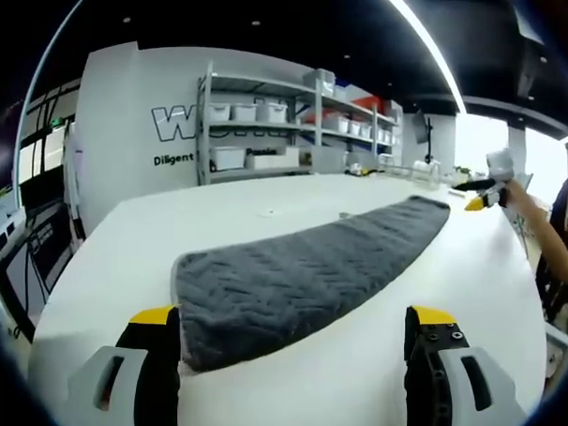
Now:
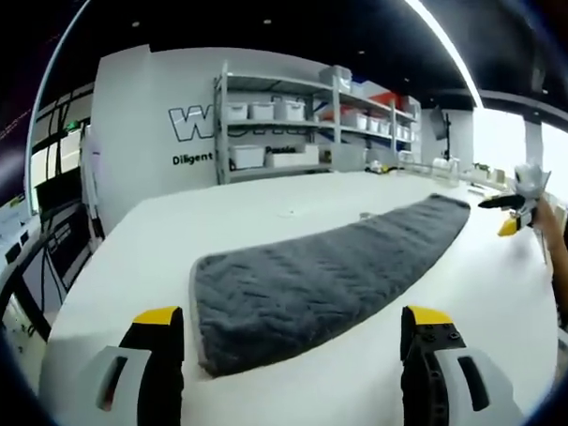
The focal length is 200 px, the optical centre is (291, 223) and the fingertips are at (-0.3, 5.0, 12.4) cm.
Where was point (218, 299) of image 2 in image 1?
[200, 295]
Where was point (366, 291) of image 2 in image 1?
[346, 286]
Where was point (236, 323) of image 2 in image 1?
[218, 318]
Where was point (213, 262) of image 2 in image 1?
[194, 260]
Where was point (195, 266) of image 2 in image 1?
[176, 264]
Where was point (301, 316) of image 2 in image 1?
[282, 311]
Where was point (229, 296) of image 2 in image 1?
[210, 292]
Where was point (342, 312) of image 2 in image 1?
[323, 307]
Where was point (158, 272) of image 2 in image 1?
[140, 270]
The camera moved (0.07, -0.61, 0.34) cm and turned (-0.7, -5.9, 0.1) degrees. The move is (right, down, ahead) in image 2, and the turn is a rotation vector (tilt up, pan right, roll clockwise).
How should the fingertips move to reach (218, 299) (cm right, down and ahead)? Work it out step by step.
In image 1: (200, 295)
Lens distortion: too large to triangulate
Depth by eye ≈ 17.3 cm
Right of the camera ≈ -7.0 cm
Down from the camera ≈ 7.4 cm
Offset = (right, down, depth) - fingertips = (-7.0, 7.4, 17.3) - (-0.3, 5.0, 12.4) = (-6.7, 2.4, 4.9) cm
Between the fingers? no
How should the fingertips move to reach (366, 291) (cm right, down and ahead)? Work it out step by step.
In image 1: (346, 286)
Lens distortion: small
Without the rotation = (346, 286) rotated by (0.7, 5.9, -0.1) degrees = (369, 285)
Shift in y = 285 - 291 = -6 px, too small to triangulate
Depth by eye ≈ 18.3 cm
Right of the camera ≈ 7.6 cm
Down from the camera ≈ 6.9 cm
Offset = (right, down, depth) - fingertips = (7.6, 6.9, 18.3) - (-0.3, 5.0, 12.4) = (7.9, 1.9, 5.9) cm
Between the fingers? no
